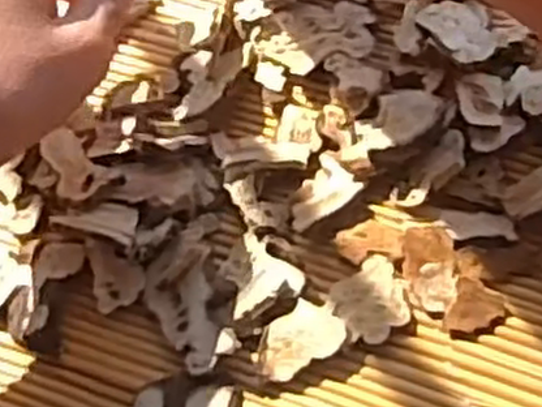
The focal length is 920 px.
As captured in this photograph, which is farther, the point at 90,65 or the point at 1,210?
the point at 1,210

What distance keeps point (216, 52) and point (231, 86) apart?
0.016 meters

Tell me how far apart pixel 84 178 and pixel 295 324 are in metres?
0.106

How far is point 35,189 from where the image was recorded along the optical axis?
0.398m

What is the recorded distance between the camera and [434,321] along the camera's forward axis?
34.4 centimetres

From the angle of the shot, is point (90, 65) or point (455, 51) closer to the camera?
point (90, 65)

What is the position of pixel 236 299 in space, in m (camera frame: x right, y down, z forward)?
(-0.012, 0.035, 0.353)

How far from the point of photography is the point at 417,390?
337 mm

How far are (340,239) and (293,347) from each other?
46 millimetres

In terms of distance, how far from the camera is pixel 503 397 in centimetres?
33.0

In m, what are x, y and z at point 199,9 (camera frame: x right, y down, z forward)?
(-0.032, -0.090, 0.429)

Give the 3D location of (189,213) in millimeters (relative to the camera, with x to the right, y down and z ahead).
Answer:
(-32, 3, 380)

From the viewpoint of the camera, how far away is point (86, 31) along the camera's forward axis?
327 millimetres

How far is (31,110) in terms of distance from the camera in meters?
0.316

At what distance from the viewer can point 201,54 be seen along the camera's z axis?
0.408 meters

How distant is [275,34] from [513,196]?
0.430 feet

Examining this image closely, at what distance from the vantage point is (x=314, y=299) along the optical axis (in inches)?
13.97

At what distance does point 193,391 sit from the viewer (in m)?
0.344

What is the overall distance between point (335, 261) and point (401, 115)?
0.063m

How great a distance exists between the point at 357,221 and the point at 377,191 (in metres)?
0.016
